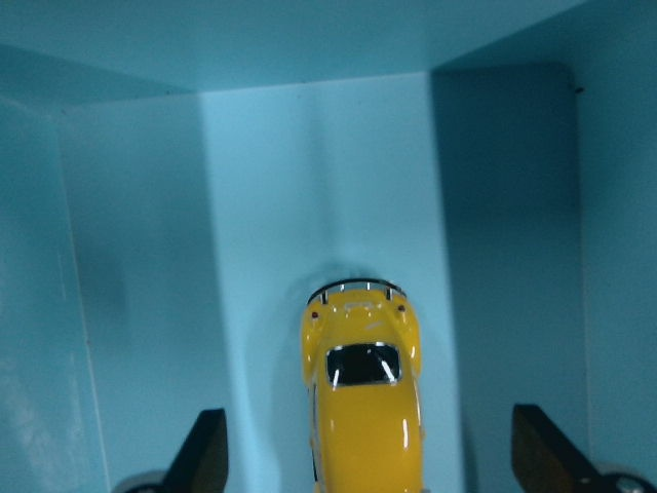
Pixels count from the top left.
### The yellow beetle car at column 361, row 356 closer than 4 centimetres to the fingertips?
Yes

